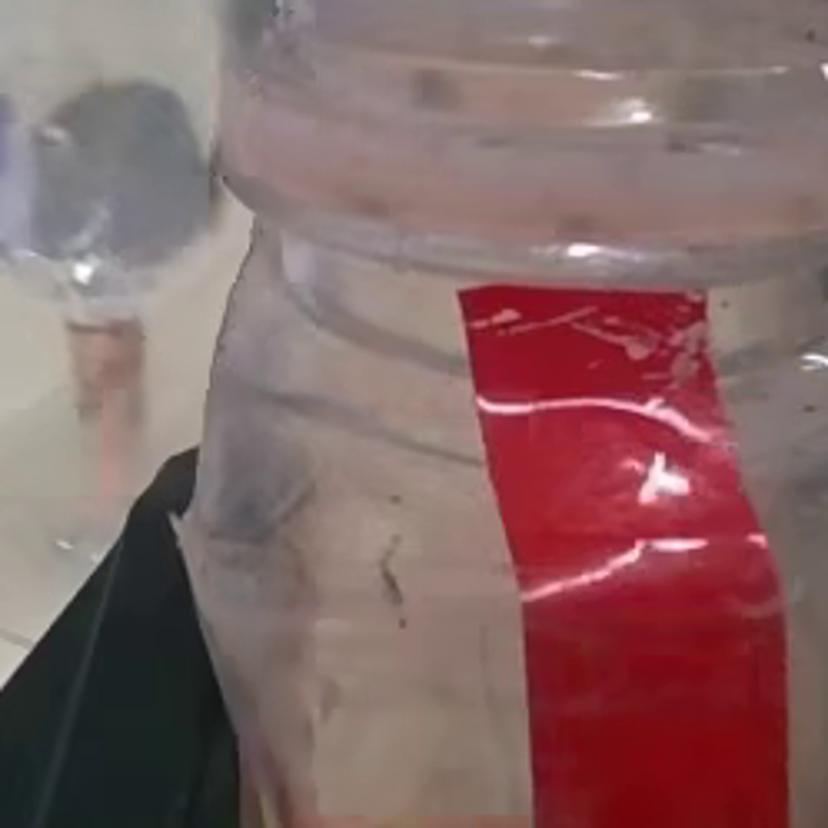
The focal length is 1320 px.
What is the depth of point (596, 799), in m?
0.061
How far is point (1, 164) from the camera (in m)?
0.264
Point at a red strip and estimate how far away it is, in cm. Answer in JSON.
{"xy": [640, 550], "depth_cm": 6.0}
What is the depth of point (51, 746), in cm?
6.5
